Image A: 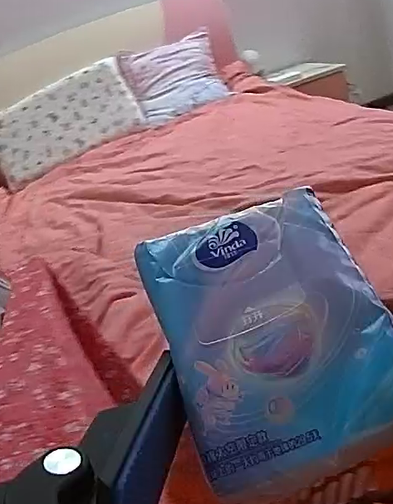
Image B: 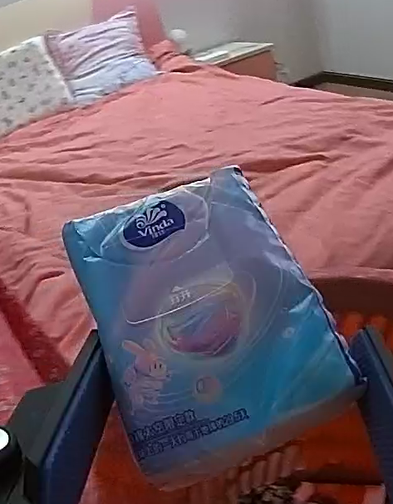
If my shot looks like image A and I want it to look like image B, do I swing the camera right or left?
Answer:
Right.
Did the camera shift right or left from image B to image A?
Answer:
Left.
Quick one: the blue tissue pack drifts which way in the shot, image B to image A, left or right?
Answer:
Right.
